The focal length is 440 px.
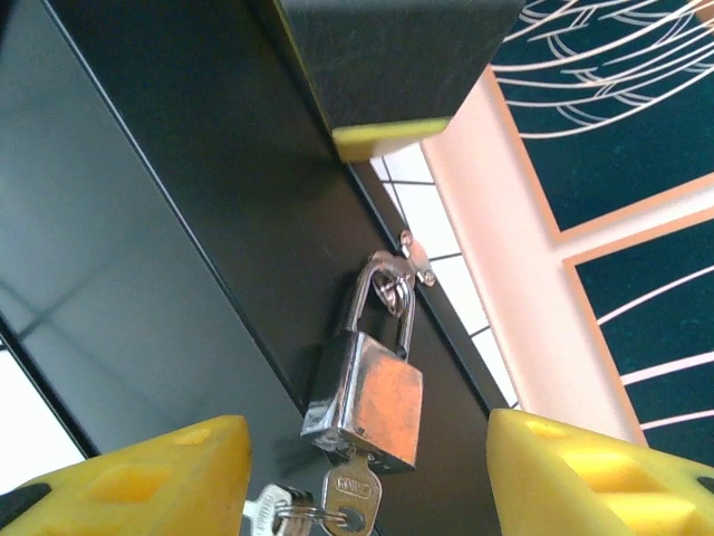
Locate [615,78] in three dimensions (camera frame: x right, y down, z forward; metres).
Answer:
(0.287, -0.215, 0.484)

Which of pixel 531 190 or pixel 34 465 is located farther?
pixel 531 190

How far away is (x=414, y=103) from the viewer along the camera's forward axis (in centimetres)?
11.6

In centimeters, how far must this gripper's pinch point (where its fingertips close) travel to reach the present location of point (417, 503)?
5.6

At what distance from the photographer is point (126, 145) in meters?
0.106

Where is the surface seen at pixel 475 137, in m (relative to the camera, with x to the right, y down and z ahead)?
(0.159, -0.180, 0.588)

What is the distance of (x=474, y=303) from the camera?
0.554m

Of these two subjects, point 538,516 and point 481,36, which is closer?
point 538,516

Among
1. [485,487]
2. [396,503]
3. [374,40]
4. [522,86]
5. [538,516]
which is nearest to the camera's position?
[538,516]

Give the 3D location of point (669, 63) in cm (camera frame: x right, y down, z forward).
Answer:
(32.5, -21.7, 45.3)

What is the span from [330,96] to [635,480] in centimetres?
9.9

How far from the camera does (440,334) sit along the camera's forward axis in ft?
0.548

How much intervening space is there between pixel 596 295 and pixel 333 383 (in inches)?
19.76

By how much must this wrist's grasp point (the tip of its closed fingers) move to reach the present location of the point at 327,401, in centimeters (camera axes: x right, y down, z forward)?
(-0.9, -0.3, 1.3)

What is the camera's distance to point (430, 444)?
0.477ft

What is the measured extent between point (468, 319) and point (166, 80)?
467mm

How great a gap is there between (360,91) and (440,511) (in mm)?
127

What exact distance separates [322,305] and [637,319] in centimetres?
49.5

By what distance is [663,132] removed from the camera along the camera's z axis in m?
0.463

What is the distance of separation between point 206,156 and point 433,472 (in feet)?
0.388

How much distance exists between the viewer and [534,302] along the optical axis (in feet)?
1.844

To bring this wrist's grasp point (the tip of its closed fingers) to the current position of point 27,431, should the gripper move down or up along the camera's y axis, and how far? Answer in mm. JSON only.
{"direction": "down", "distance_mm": 42}

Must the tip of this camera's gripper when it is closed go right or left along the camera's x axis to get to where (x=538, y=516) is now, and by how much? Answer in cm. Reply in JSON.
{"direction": "right", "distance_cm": 2.6}

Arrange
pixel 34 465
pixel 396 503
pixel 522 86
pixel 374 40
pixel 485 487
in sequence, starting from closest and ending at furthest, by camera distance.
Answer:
pixel 374 40 → pixel 396 503 → pixel 485 487 → pixel 34 465 → pixel 522 86

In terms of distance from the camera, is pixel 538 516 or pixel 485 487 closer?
pixel 538 516

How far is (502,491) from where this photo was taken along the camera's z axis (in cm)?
8.4

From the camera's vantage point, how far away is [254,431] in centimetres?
12.7
